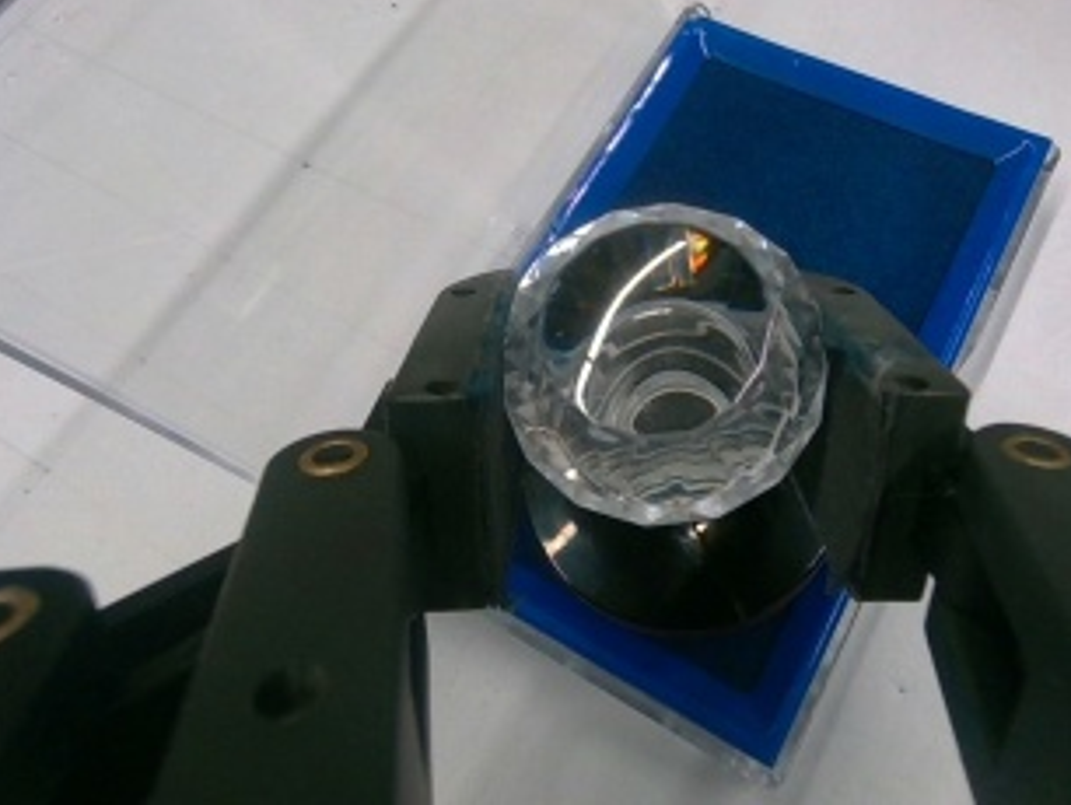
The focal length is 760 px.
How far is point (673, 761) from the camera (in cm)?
13.2
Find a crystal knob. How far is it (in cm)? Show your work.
Location: (663, 323)
Endpoints: (665, 204), (665, 523)
Apparent size = 523 − 204 = 319 px
Actual size ≈ 4.4 cm
Distance = focal length × actual size ÷ apparent size = 760 × 4.4 ÷ 319 = 10.5 cm
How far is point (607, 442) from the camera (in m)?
0.094
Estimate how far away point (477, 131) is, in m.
0.186
